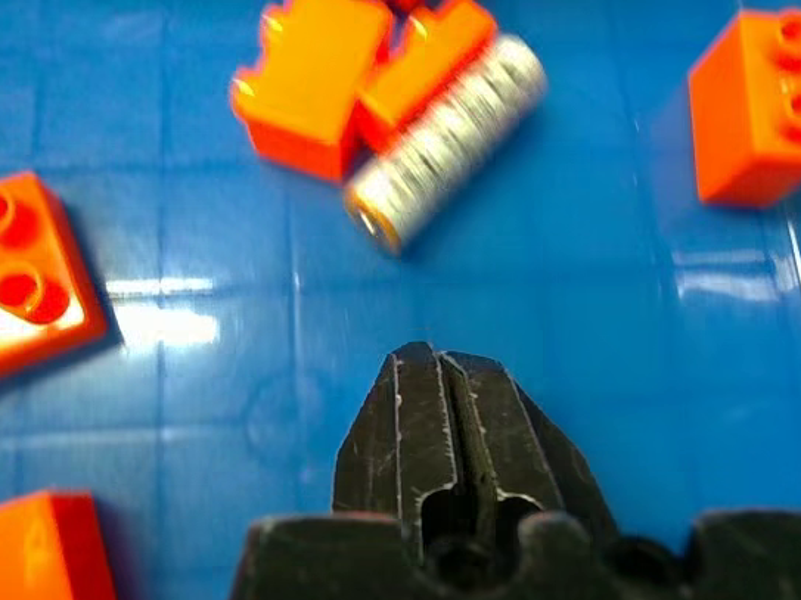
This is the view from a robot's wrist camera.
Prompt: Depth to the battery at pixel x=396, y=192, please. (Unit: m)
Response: Around 0.106 metres.

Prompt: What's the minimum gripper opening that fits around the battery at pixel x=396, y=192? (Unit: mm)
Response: Around 15 millimetres.

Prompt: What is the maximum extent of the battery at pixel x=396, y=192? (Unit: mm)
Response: Around 50 millimetres.

